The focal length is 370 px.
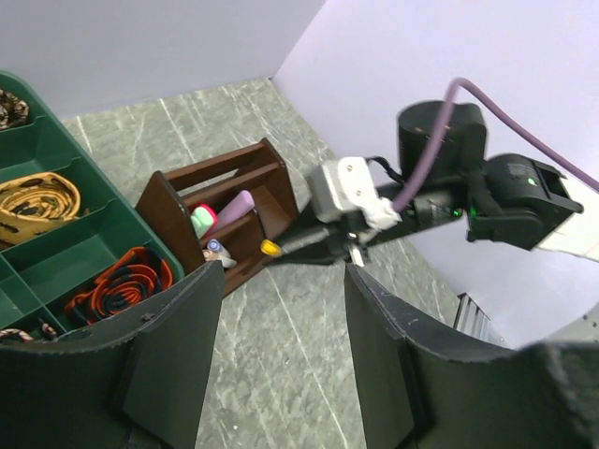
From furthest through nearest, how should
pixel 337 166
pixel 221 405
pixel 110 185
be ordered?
pixel 221 405, pixel 110 185, pixel 337 166

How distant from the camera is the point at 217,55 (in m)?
0.65

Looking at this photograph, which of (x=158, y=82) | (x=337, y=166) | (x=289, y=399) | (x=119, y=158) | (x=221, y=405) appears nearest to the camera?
(x=337, y=166)

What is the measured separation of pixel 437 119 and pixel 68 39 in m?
0.41

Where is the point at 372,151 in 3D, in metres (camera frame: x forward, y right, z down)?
(0.850, 0.173, -0.176)

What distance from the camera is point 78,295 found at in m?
0.36

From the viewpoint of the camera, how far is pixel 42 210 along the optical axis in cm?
37.9

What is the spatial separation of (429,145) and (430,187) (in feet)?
0.18

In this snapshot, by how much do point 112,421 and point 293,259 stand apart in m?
0.31

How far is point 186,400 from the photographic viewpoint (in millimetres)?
104

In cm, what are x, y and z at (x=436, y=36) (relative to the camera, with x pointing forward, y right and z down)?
(68.7, 26.2, -36.2)

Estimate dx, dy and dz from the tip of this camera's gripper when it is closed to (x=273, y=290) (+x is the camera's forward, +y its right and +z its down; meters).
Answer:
(0.407, -0.031, 0.079)

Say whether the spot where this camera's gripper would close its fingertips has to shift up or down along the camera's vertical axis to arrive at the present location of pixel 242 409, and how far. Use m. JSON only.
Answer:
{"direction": "down", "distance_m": 0.201}

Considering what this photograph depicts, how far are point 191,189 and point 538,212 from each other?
36.4cm

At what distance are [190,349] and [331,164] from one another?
187 mm

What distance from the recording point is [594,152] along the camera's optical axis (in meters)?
0.64

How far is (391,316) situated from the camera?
8.9cm

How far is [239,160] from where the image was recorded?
0.47 metres

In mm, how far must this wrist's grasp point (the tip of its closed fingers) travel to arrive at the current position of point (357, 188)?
134

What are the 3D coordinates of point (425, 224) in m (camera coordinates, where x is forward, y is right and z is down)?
(0.347, 0.121, -0.002)

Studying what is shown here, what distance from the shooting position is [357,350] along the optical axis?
11.4 cm

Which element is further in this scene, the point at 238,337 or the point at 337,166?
the point at 238,337

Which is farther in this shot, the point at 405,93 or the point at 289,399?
the point at 405,93

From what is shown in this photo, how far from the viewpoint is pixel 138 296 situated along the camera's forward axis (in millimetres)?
394

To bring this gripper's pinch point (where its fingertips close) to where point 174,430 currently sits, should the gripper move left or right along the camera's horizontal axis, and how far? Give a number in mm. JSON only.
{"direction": "left", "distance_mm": 26}

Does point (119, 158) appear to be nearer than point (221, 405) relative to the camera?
No

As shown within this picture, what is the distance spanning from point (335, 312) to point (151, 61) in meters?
0.48
